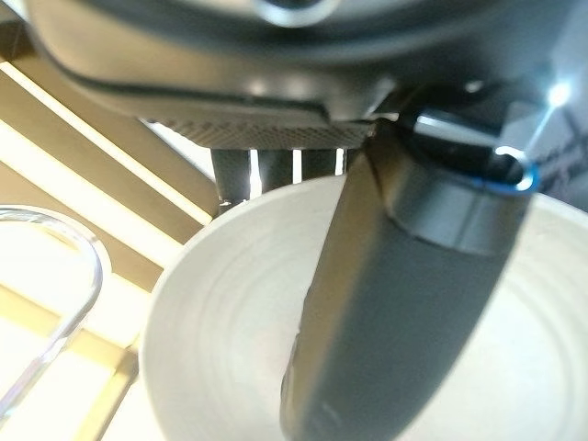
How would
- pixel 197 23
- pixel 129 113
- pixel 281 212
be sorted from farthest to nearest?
pixel 281 212, pixel 129 113, pixel 197 23

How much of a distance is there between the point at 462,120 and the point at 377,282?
3.5 centimetres

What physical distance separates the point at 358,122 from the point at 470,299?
0.04m

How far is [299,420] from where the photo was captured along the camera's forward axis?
9.1 cm

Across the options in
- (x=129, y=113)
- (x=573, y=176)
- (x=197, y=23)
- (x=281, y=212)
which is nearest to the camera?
(x=197, y=23)

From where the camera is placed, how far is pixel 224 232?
0.10 meters

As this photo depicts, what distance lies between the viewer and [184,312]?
118 millimetres

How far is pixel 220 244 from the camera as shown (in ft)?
0.36

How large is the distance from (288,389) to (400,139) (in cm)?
8.6

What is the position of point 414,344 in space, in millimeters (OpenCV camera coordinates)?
(25, 25, 65)

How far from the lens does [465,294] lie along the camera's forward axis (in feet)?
0.20

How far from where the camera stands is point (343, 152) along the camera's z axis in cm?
10.9

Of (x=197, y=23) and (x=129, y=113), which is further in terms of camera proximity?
(x=129, y=113)

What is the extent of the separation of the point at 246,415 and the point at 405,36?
0.518ft

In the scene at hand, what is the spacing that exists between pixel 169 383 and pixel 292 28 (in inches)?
5.33

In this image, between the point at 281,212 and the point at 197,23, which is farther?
the point at 281,212

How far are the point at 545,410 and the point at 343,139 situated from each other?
14.6 cm

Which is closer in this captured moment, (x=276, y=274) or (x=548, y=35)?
(x=548, y=35)

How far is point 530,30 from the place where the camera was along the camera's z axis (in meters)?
0.04

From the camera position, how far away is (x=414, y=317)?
6.2 centimetres

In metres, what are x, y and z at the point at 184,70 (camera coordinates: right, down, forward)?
(-0.019, -0.026, 0.044)

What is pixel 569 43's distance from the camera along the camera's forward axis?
0.137ft

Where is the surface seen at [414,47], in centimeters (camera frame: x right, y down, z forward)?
(1.6, -2.8, 4.2)
